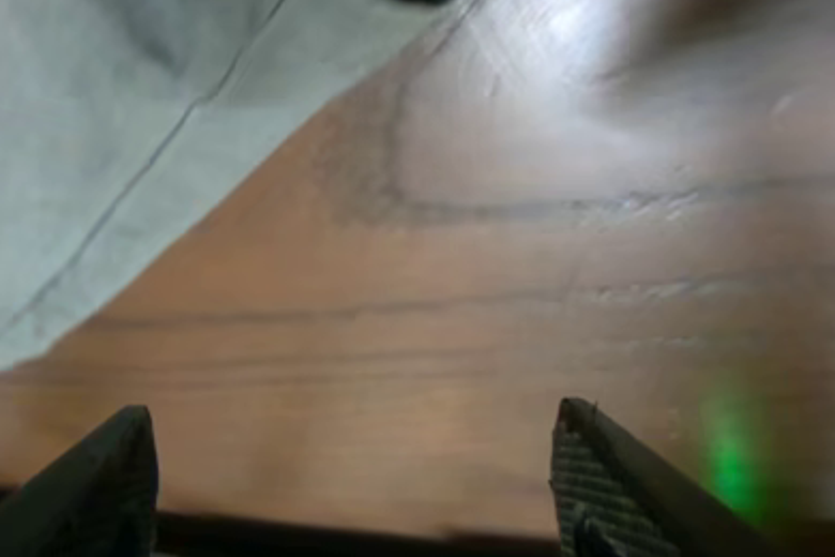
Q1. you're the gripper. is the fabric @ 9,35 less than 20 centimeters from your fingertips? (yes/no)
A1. yes

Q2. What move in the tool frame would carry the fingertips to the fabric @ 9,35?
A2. left 5.9 centimeters / up 4.8 centimeters / forward 4.9 centimeters

